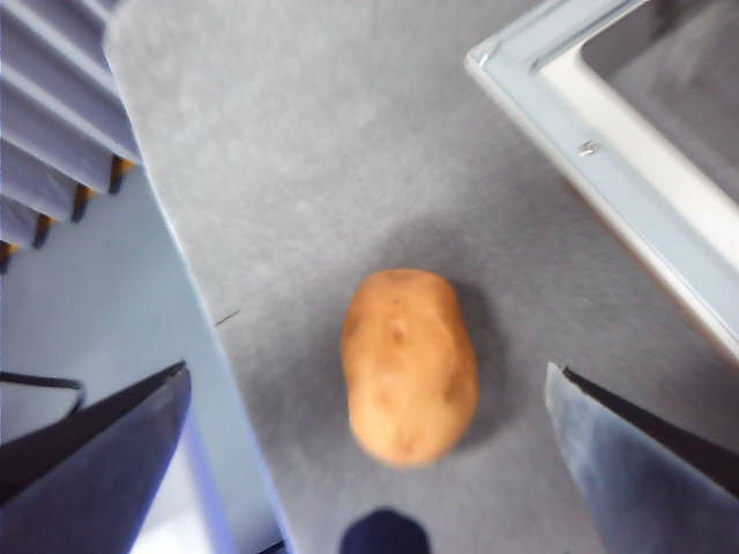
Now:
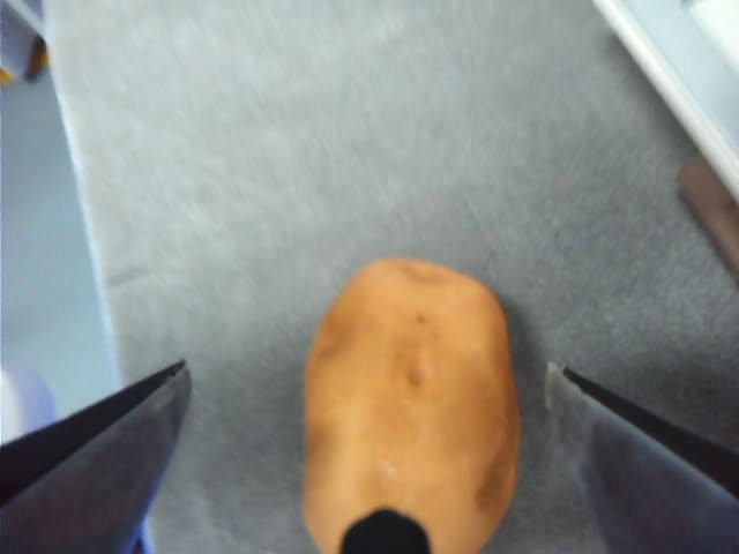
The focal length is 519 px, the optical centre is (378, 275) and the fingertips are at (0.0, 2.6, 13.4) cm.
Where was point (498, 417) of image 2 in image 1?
[450, 349]
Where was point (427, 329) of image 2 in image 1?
[400, 306]
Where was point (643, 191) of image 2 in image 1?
[549, 192]
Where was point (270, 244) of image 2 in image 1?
[312, 277]
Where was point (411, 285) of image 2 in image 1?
[391, 283]
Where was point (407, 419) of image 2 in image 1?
[396, 358]
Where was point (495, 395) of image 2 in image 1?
[447, 336]
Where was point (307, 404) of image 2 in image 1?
[343, 366]
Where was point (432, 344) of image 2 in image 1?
[404, 314]
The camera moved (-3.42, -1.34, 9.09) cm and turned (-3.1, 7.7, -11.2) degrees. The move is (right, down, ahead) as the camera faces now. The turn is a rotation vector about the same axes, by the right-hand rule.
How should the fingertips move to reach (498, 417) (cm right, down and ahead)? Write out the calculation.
In image 1: (450, 349)
Lens distortion: small
Corrected for the turn = (450, 349) rotated by (3.1, -7.7, 11.2) degrees = (367, 326)
Disparity in x = 367 - 498 = -131 px
Pixels from centre = 367 - 378 = -11 px
Depth = (focal length * move right - pixels from centre * move ahead) / disparity = (519 * (-3.42) - (-11) * 9.09) / (-131) = (-1774.98 - (-99.99)) / (-131) = -1674.99 / (-131) = 12.8 cm
Right of the camera = (x - centre x) * depth / focal length = (498 - 378) * 12.8 / 519 = 3.0 cm
Down from the camera = (y - centre y) * depth / focal length = (417 - 275) * 12.8 / 519 = 3.5 cm
From the fingertips = (right, down, depth) - fingertips = (3.0, 3.5, 12.8) - (0.0, 2.6, 13.4) = (3.0, 0.9, -0.6) cm
Between the fingers? maybe
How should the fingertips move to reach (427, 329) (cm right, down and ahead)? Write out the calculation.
In image 1: (400, 306)
Lens distortion: small
Corrected for the turn = (400, 306) rotated by (3.1, -7.7, 11.2) degrees = (327, 275)
Disparity in x = 327 - 427 = -100 px
Pixels from centre = 327 - 378 = -51 px
Depth = (focal length * move right - pixels from centre * move ahead) / disparity = (519 * (-3.42) - (-51) * 9.09) / (-100) = (-1774.98 - (-463.59)) / (-100) = -1311.39 / (-100) = 13.1 cm
Right of the camera = (x - centre x) * depth / focal length = (427 - 378) * 13.1 / 519 = 1.2 cm
Down from the camera = (y - centre y) * depth / focal length = (329 - 275) * 13.1 / 519 = 1.4 cm
From the fingertips = (right, down, depth) - fingertips = (1.2, 1.4, 13.1) - (0.0, 2.6, 13.4) = (1.2, -1.2, -0.3) cm
Between the fingers? maybe
